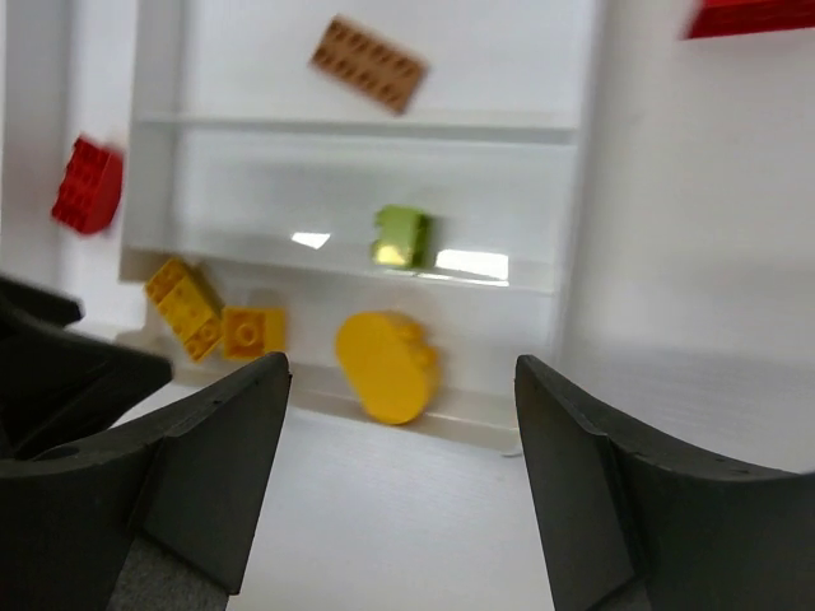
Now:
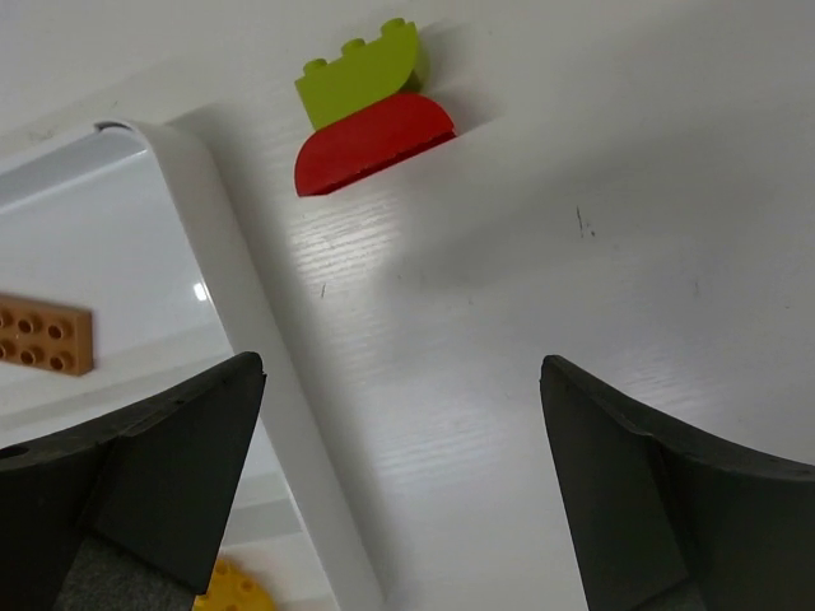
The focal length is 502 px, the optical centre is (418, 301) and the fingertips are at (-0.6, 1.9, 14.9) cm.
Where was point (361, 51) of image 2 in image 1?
out of view
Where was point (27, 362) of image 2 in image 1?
[360, 83]
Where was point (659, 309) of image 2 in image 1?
out of view
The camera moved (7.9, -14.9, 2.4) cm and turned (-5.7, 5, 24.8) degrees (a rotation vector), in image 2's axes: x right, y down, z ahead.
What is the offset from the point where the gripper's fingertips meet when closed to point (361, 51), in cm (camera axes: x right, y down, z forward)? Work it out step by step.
Same point in image 1: out of view, so can't triangulate
Depth by eye ~ 17.1 cm
Right of the camera = (x - centre x) * depth / focal length = (361 - 418) * 17.1 / 502 = -1.9 cm
Down from the camera = (y - centre y) * depth / focal length = (51 - 301) * 17.1 / 502 = -8.5 cm
From the fingertips = (right, down, depth) - fingertips = (-1.9, -8.5, 17.1) - (-0.6, 1.9, 14.9) = (-1.3, -10.4, 2.2) cm
Between the fingers? no
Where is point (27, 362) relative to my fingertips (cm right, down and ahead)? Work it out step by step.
Same point in image 1: (360, 83)
Lens distortion: small
With the camera's turn undone = (360, 83) rotated by (5.7, -5, -24.8) degrees = (209, 75)
Parallax in y = 75 - 362 = -287 px
Pixels from centre = 75 - 301 = -226 px
Depth = (focal length * move down - pixels from centre * move ahead) / parallax = (502 * (-14.9) - (-226) * 2.4) / (-287) = (-7479.8 - (-542.4)) / (-287) = -6937.4 / (-287) = 24.2 cm
Right of the camera ~ -19.2 cm
Down from the camera ~ 3.0 cm
From the fingertips = (right, down, depth) - fingertips = (-19.2, 3.0, 24.2) - (-0.6, 1.9, 14.9) = (-18.6, 1.1, 9.3) cm
Between the fingers? no
